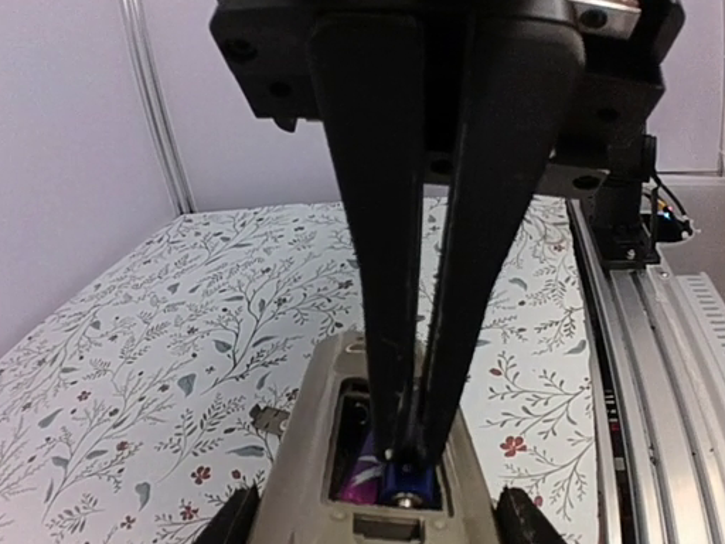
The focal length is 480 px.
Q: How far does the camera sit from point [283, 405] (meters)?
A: approx. 0.385 m
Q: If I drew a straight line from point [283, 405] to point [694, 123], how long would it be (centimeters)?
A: approx. 72.8 cm
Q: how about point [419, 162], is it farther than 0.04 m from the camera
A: yes
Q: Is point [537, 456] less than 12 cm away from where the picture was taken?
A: no
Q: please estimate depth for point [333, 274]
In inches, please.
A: approx. 22.7 in
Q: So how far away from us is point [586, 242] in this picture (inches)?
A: approx. 20.9 in
